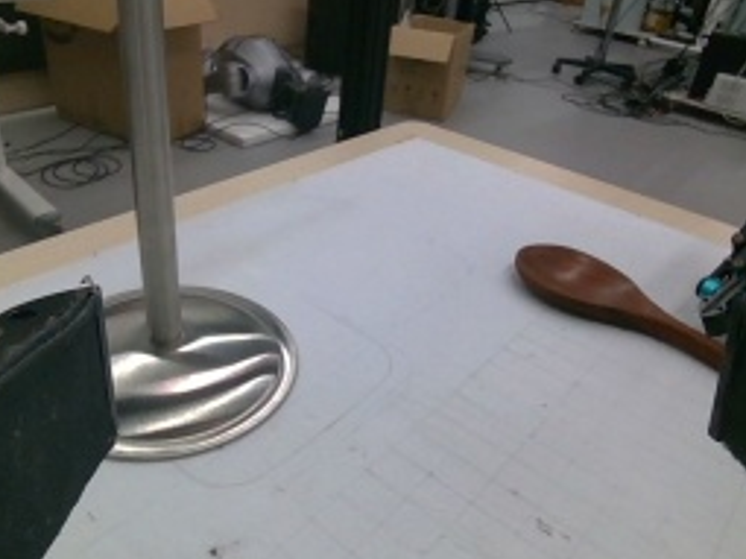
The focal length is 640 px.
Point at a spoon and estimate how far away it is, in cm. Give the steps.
Location: (604, 294)
Opposite edges: (515, 259), (695, 328)
Span in the image = sqrt((695 - 515)**2 + (328 - 259)**2) = 193 px
Physical span ~ 12.7 cm
Distance from the camera = focal length * physical span / span in the image = 640 * 12.7 / 193 = 42.1 cm
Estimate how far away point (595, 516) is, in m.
0.296
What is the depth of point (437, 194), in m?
0.594
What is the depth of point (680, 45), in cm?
385.0
